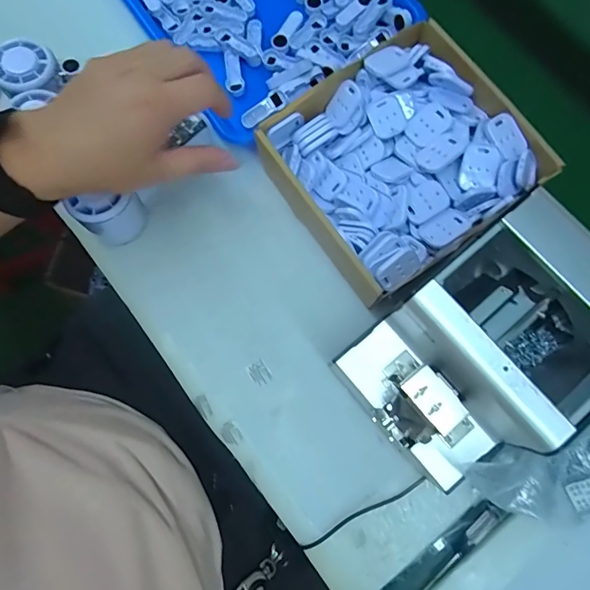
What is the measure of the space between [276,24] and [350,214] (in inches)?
9.93

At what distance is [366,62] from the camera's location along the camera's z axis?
15.13 inches

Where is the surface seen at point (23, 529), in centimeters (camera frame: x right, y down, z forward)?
(-15.4, 13.3, 24.1)

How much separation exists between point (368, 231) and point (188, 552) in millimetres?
293

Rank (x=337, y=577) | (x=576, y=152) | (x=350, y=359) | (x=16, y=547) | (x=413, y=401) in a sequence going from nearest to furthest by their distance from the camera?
(x=16, y=547), (x=413, y=401), (x=350, y=359), (x=337, y=577), (x=576, y=152)

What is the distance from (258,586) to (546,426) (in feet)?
1.102

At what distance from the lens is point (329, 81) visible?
380 millimetres

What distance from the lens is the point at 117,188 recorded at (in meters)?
0.315

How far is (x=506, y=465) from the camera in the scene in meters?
0.296

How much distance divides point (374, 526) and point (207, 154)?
34.2cm

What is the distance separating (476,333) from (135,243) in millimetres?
323

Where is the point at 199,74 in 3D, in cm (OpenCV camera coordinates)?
(-6.8, -15.6, 29.7)

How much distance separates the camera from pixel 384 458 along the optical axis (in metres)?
0.377

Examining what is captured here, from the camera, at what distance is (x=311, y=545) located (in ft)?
1.187

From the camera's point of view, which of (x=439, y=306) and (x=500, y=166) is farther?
(x=500, y=166)

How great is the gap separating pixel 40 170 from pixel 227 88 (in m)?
0.235

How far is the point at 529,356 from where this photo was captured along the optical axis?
0.337 m

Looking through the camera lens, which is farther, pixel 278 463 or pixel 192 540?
pixel 278 463

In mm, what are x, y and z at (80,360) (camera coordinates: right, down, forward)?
(-243, 74, 479)

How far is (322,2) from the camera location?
0.458m

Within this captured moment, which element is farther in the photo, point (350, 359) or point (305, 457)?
point (305, 457)

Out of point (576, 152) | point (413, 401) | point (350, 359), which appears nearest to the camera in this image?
point (413, 401)

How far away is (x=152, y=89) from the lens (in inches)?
11.18
